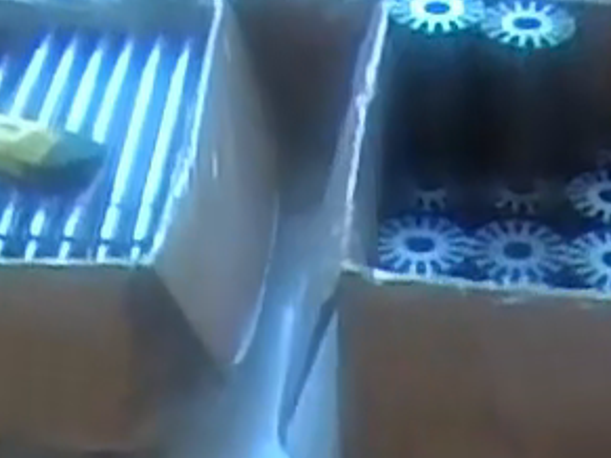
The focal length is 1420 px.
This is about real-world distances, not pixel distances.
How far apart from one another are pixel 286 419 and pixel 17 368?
0.421 feet

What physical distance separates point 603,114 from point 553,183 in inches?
1.90

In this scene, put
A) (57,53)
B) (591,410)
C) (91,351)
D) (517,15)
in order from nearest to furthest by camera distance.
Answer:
(591,410)
(91,351)
(517,15)
(57,53)

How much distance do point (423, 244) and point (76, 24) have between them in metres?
0.260

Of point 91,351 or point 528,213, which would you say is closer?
point 91,351

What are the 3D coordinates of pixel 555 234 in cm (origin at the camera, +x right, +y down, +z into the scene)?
(13.5, 0.3, 76.2)

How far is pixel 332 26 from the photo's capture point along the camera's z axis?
2.666 ft

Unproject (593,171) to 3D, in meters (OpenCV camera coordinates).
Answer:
(0.164, -0.033, 0.802)

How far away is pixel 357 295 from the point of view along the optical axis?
1.977 feet

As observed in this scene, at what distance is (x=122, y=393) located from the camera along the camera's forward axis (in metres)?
0.698

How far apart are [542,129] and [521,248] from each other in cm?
7.5

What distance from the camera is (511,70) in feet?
2.512

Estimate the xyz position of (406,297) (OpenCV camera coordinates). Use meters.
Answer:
(0.043, 0.029, 0.604)

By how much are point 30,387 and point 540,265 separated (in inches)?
10.50

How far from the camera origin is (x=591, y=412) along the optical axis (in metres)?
0.615

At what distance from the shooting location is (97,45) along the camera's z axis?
2.866ft

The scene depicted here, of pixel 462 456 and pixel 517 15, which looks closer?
pixel 462 456

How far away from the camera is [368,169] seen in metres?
0.682

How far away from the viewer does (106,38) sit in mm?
870

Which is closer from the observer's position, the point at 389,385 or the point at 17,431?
the point at 389,385

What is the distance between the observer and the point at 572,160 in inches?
31.57

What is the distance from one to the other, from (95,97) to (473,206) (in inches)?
10.50

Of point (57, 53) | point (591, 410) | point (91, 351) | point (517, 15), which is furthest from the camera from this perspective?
point (57, 53)
